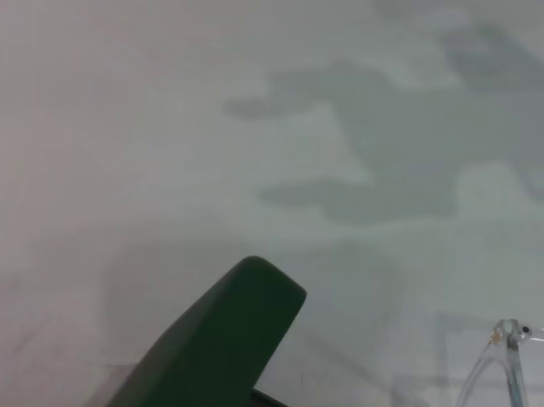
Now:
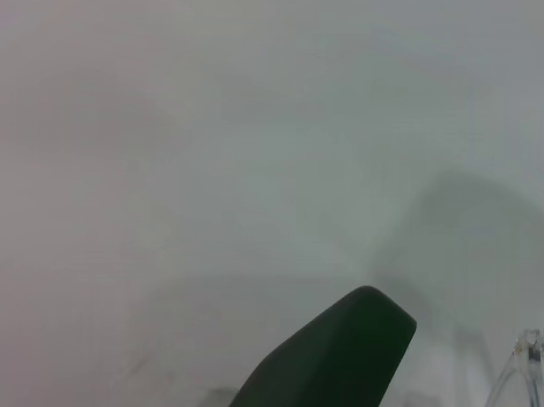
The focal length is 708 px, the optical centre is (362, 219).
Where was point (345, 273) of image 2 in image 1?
[262, 238]
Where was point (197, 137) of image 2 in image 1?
[102, 99]
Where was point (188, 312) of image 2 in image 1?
[90, 285]
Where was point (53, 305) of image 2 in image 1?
out of view
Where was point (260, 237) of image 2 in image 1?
[170, 203]
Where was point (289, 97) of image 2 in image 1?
[204, 53]
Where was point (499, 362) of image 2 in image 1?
[420, 322]
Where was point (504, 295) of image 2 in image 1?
[428, 254]
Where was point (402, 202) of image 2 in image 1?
[324, 162]
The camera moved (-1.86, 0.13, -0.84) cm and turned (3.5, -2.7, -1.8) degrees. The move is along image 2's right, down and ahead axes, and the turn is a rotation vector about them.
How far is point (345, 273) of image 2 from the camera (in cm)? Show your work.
In image 1: (262, 238)
Lens distortion: small
Corrected for the turn = (262, 238) rotated by (-3.5, 2.7, 1.8) degrees = (294, 279)
Disparity in x = 294 − 345 = -51 px
Pixels from centre = 294 − 362 = -68 px
Depth = (focal length × move right − pixels from centre × move ahead) ÷ disparity = (708 × (-1.86) − (-68) × (-0.84)) ÷ (-51) = (-1316.88 − 57.12) ÷ (-51) = -1374 ÷ (-51) = 26.9 cm
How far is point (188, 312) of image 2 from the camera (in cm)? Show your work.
In image 1: (90, 285)
Lens distortion: small
Corrected for the turn = (90, 285) rotated by (-3.5, 2.7, 1.8) degrees = (123, 319)
Disparity in x = 123 − 188 = -65 px
Pixels from centre = 123 − 362 = -239 px
Depth = (focal length × move right − pixels from centre × move ahead) ÷ disparity = (708 × (-1.86) − (-239) × (-0.84)) ÷ (-65) = (-1316.88 − 200.76) ÷ (-65) = -1517.64 ÷ (-65) = 23.3 cm
